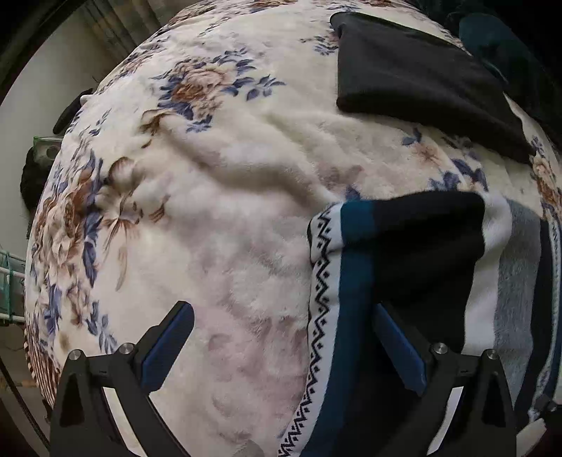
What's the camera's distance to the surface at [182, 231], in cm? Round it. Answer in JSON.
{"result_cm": 15}
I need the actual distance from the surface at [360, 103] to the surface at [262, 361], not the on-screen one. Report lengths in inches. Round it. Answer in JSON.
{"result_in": 9}
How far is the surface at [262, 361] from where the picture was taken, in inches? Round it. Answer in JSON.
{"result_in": 5}
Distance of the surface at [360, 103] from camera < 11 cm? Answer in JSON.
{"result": false}
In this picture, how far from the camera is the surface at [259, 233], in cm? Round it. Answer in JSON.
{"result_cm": 15}
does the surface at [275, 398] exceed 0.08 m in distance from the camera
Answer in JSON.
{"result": true}
